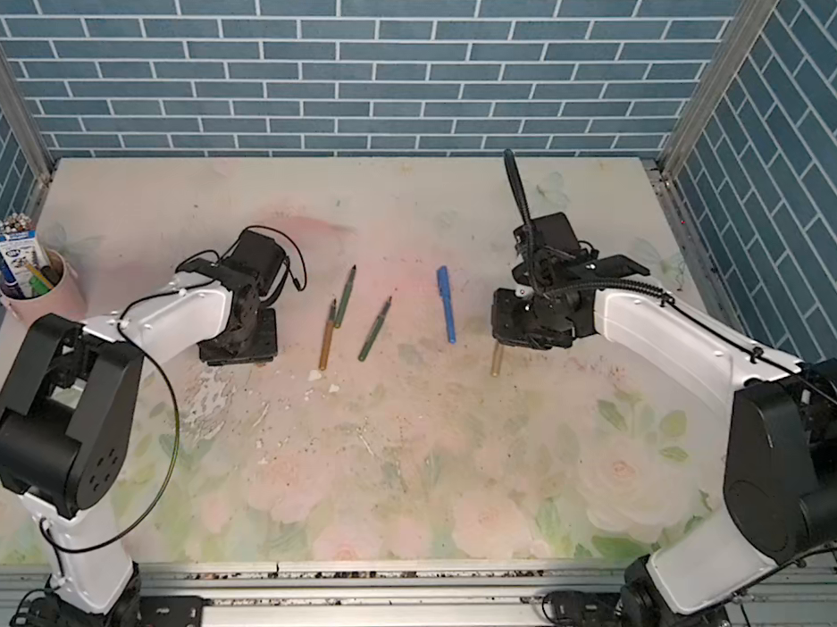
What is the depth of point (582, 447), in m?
0.902
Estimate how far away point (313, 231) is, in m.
1.120
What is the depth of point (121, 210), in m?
1.171
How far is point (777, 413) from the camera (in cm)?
45.9
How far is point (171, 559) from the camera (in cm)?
80.9
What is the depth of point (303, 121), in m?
1.196
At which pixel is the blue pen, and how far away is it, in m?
(445, 286), 1.056 m
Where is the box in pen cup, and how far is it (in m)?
(17, 235), 0.871 m
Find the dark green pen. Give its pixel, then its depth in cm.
(339, 314), 102.4 cm
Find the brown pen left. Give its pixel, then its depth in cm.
(330, 326), 100.5 cm
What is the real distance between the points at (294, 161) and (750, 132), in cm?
77.0
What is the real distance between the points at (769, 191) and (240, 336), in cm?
82.3
